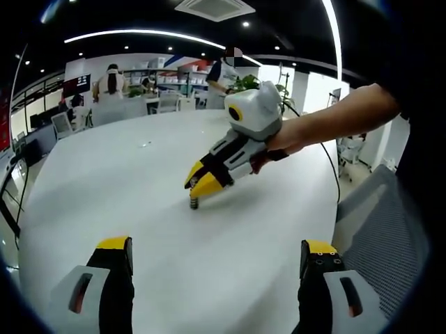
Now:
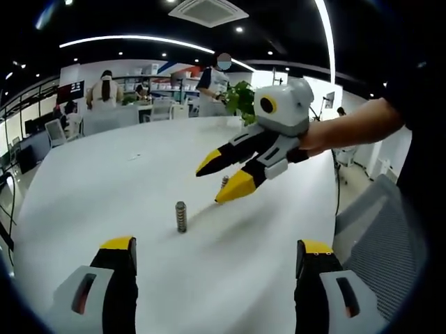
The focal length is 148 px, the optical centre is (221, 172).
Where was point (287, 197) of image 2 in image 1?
[288, 189]
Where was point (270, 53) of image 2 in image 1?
[277, 48]
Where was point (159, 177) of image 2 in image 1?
[164, 167]
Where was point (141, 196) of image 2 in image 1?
[146, 184]
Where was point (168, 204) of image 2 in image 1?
[172, 190]
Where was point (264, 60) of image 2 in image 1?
[271, 55]
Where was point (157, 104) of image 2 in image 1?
[164, 97]
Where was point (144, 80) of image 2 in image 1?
[151, 73]
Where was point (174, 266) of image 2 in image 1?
[175, 250]
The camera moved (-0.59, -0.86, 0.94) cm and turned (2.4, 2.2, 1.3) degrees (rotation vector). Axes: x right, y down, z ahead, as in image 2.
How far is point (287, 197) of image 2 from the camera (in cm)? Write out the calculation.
Same point in image 1: (288, 189)
Lens distortion: too large to triangulate
Depth ≈ 32.8 cm
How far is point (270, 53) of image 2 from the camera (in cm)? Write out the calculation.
Same point in image 1: (277, 48)
Lens distortion: too large to triangulate
Depth ≈ 349.4 cm
